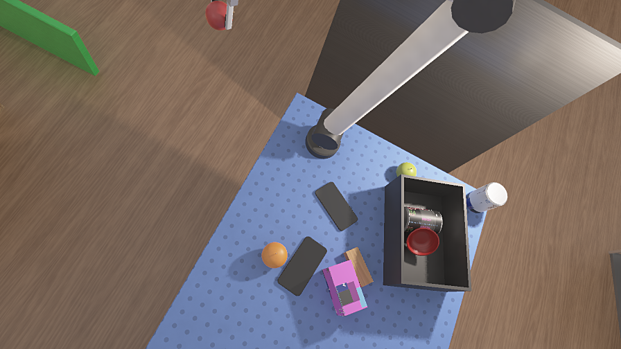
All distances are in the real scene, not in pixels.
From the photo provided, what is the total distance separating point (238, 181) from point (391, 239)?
39.37 inches

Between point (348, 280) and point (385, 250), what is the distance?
170 mm

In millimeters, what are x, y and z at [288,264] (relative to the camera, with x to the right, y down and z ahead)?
(-60, 248, 1004)

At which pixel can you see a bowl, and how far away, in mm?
(423, 242), 1074 mm

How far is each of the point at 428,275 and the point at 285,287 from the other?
1.409 ft

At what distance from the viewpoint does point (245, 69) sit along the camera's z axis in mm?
2048

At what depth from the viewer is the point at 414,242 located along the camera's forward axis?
3.531 ft

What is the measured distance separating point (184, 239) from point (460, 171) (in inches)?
61.02

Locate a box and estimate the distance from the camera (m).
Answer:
[344, 288], 0.950 m

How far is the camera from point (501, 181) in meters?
2.161

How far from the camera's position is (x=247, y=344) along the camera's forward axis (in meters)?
0.928

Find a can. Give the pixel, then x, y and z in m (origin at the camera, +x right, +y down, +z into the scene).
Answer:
[421, 219], at (0.321, 0.131, 1.055)

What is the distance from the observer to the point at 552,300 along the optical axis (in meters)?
1.979

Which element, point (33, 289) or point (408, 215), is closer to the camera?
point (408, 215)

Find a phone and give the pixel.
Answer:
(336,206)

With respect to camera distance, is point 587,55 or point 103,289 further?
point 103,289

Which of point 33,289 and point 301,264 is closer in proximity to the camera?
point 301,264

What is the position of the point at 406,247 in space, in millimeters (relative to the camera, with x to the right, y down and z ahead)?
(288, 219, 1097)

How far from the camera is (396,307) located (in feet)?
3.398

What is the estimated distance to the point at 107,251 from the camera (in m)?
1.610

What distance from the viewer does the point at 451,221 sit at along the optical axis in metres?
1.099
